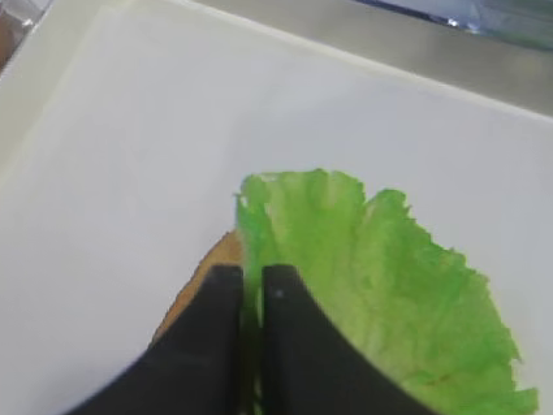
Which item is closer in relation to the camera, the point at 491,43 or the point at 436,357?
the point at 436,357

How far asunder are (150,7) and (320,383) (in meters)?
0.255

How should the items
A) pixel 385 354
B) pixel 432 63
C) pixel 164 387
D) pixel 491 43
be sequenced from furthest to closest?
pixel 432 63
pixel 491 43
pixel 385 354
pixel 164 387

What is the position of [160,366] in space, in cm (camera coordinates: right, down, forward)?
(-1.5, 2.0, 8.1)

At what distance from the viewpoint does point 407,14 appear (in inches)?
8.34

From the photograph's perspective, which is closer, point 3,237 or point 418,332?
point 418,332

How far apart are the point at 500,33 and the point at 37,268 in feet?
0.648

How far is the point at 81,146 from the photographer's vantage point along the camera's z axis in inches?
10.95

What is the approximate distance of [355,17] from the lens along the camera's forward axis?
0.228m

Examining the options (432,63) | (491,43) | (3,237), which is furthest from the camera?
(3,237)

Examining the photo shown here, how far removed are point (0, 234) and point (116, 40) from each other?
10.3cm

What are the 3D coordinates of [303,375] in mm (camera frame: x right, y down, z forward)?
(3, 21, 79)

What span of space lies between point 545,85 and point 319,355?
0.150 metres

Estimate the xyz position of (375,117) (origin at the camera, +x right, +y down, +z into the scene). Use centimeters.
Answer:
(3.6, -3.2, 22.9)

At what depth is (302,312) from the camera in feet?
0.319

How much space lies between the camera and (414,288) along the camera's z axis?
0.156 m

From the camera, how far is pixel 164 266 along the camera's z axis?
24.0 centimetres

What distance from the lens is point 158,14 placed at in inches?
11.44

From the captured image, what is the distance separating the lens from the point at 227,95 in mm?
258

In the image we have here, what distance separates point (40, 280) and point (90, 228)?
0.029 meters

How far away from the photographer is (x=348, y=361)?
83 mm

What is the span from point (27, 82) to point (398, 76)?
0.167 metres

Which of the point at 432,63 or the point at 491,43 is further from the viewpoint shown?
the point at 432,63
